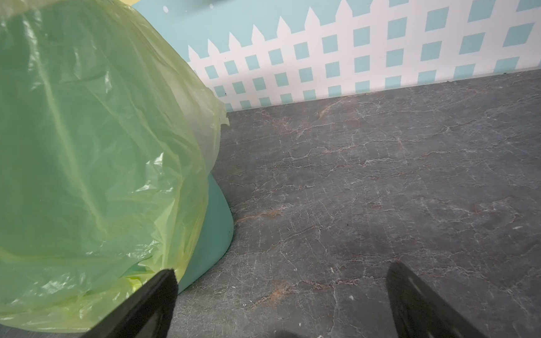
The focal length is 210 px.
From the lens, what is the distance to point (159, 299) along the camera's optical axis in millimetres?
87

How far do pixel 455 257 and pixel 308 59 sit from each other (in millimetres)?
412

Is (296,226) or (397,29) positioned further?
(397,29)

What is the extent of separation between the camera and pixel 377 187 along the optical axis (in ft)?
0.91

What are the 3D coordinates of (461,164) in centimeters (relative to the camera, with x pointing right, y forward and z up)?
(24.7, 26.1, 0.5)

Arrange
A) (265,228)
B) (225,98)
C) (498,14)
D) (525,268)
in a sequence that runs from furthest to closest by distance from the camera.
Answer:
(225,98) → (498,14) → (265,228) → (525,268)

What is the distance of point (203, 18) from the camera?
1.530ft

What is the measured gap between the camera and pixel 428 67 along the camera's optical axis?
1.317 ft

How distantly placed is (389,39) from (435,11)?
0.238 ft

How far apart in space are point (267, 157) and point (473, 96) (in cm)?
35.4

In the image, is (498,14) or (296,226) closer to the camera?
(296,226)

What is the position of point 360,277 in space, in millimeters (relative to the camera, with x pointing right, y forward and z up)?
(94, 217, -106)

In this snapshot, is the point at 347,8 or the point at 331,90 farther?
the point at 331,90

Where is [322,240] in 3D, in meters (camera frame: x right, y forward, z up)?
(0.064, 0.256, -0.081)

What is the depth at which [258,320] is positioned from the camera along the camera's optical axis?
0.730 ft

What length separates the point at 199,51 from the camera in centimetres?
52.1

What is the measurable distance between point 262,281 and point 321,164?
0.18 meters

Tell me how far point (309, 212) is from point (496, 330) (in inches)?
7.44

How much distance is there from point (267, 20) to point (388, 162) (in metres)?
0.35

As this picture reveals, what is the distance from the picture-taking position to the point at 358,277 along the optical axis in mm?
218

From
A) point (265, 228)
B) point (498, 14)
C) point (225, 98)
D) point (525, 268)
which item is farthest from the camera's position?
point (225, 98)

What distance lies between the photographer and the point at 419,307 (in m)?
0.07

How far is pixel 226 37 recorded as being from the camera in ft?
1.57
